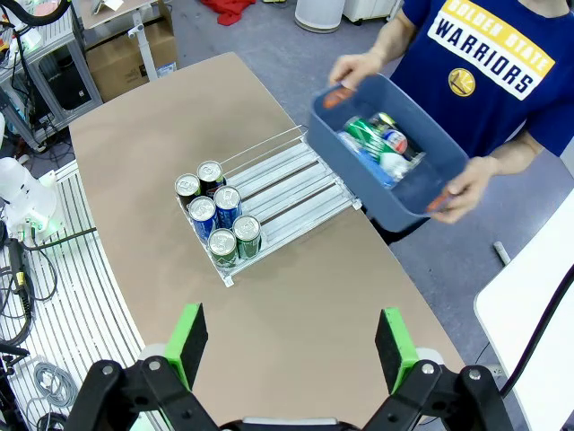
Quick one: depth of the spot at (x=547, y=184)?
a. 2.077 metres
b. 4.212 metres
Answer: a
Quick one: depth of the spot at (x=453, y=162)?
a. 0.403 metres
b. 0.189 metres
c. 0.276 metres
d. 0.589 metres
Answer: d
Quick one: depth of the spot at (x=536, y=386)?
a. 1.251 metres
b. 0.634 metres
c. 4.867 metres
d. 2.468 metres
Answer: b
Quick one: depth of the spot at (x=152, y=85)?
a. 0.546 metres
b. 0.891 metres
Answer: b
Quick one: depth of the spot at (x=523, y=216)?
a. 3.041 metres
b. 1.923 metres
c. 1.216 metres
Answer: b
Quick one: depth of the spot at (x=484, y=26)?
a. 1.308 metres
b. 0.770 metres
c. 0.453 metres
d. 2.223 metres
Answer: c
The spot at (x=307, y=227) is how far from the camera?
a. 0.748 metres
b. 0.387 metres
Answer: a
